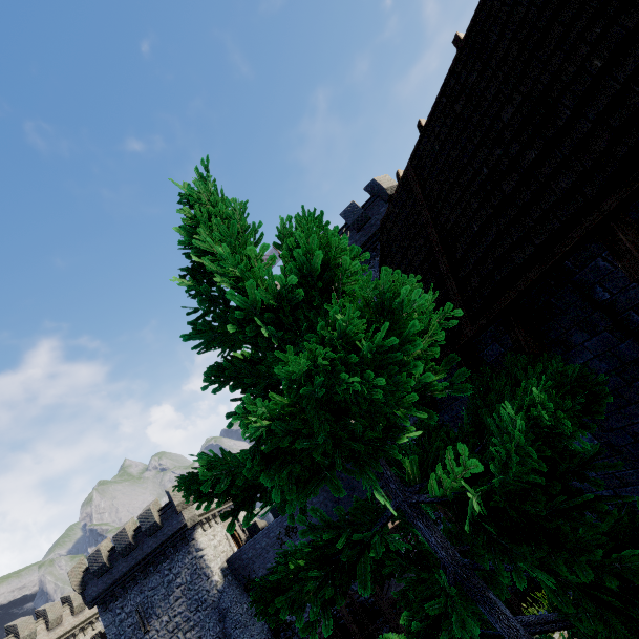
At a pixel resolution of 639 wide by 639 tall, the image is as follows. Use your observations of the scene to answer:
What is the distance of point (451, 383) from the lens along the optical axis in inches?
118

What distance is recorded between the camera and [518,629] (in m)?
2.56

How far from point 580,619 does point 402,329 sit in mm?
2878

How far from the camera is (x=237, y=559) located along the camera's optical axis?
84.8ft

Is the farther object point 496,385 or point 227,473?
point 496,385

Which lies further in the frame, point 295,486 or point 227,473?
point 227,473

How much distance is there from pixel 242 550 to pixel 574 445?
30.5 meters

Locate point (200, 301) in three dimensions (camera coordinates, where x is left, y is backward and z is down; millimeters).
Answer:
(1137, -3206, -170)

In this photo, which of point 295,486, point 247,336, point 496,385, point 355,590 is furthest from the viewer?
point 355,590

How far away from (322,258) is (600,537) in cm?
274

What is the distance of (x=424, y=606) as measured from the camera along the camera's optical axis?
2594mm

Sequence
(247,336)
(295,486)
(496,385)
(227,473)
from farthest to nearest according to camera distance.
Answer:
(496,385) → (227,473) → (247,336) → (295,486)

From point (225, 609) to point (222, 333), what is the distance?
1161 inches

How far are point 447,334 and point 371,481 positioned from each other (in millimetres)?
3180

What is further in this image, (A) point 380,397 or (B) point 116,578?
(B) point 116,578

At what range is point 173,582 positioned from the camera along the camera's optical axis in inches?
987

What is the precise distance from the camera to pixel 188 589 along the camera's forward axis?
81.1 feet

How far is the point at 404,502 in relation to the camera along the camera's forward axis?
289 cm

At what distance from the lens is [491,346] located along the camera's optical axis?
4.82 m

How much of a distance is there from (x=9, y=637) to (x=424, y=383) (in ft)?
148

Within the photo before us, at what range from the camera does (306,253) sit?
2617mm

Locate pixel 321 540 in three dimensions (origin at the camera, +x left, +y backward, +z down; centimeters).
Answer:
(-2, -304, 202)

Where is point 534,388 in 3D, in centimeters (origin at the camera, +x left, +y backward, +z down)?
(-117, -184, 38)
